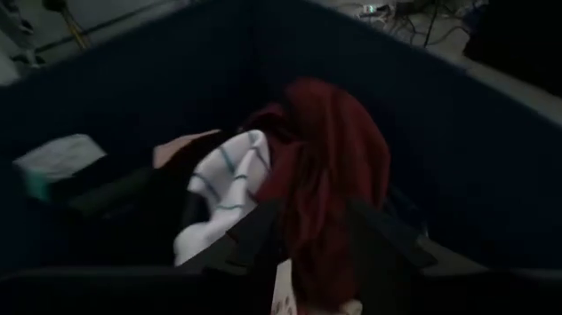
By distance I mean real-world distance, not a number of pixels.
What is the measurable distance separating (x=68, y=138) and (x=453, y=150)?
300mm

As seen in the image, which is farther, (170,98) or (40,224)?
(170,98)

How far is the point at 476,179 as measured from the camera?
22.1 centimetres

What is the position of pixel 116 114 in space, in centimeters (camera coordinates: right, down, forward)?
(-13.9, -3.6, 24.5)

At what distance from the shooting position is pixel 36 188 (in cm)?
19.3

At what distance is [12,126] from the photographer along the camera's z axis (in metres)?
0.201

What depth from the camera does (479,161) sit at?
0.697 ft

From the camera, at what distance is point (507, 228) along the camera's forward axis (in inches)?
8.35

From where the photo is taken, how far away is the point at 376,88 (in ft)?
0.847

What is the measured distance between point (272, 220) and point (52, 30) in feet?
8.726

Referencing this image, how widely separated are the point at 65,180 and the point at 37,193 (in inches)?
0.68

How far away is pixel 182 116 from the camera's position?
0.287 m

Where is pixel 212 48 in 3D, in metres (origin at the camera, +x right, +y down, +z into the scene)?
(-0.064, -0.102, 0.272)

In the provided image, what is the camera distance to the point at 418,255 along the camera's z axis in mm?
63

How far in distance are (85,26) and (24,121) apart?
2294 millimetres

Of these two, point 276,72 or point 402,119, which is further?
point 276,72

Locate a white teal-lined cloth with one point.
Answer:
(228, 176)

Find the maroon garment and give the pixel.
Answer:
(331, 150)

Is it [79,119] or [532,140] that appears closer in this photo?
[532,140]
